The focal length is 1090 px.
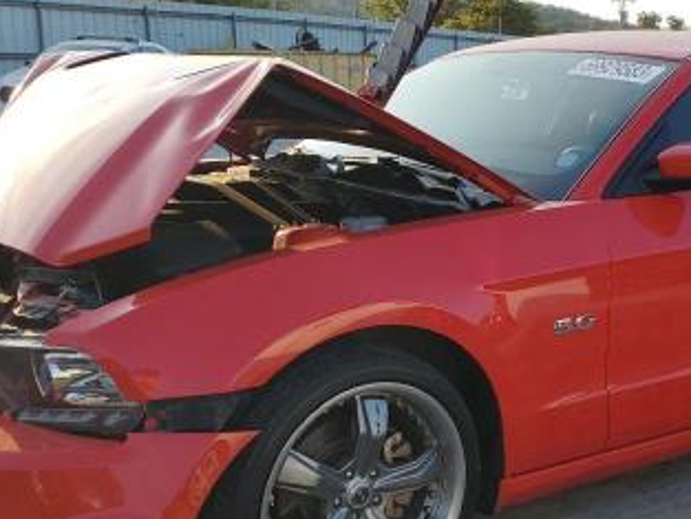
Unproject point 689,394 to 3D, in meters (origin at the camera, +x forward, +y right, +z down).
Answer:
(3.30, 1.07, 0.42)

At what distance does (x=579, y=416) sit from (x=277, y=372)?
99 centimetres

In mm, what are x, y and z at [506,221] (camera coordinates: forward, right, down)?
(2950, 437, -102)

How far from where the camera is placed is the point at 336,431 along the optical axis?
281cm

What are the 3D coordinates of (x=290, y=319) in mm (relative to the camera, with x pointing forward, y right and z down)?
(2567, -127, 140)

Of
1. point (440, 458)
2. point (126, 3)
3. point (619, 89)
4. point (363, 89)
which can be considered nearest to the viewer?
point (440, 458)

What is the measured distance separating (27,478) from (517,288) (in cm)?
131

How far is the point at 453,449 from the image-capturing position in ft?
9.42

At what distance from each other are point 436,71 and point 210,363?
2092 mm

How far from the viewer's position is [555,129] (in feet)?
11.3

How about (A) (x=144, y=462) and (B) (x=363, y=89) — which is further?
(B) (x=363, y=89)

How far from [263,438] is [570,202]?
1.15 metres

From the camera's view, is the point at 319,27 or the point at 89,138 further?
the point at 319,27

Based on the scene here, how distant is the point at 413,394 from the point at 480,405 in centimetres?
28

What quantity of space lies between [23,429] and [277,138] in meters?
1.45

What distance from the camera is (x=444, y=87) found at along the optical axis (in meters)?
4.03

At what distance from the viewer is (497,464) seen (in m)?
2.98

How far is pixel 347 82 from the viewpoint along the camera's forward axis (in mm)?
18470

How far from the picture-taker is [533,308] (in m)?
2.92

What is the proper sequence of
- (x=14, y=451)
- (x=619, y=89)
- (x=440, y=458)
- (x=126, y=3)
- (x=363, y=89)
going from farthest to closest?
(x=126, y=3)
(x=363, y=89)
(x=619, y=89)
(x=440, y=458)
(x=14, y=451)

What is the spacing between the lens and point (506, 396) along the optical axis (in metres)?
2.91

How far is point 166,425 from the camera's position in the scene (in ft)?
7.99

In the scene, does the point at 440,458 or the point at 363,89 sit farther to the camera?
the point at 363,89
